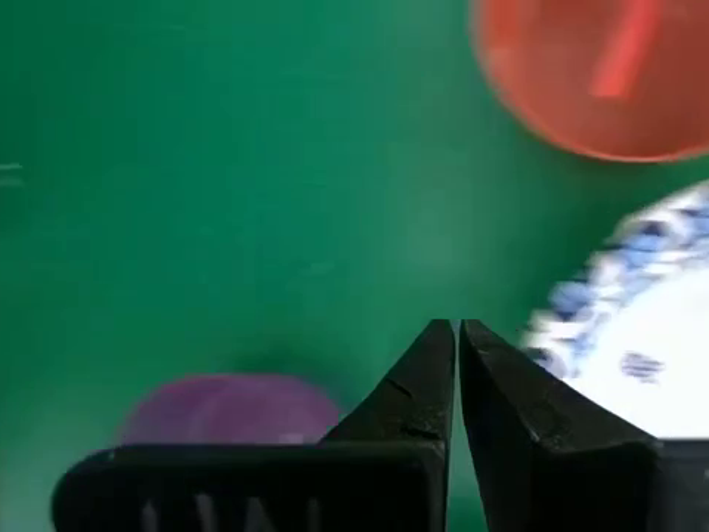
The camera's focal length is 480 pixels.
Would someone who claims the red bowl at column 658, row 67 lies left of the image centre be mistaken?
A: yes
B: no
Answer: A
Pulling the red bowl at column 658, row 67 toward the side edge of the photo it's closest to: right or left?
A: right
B: left
Answer: A
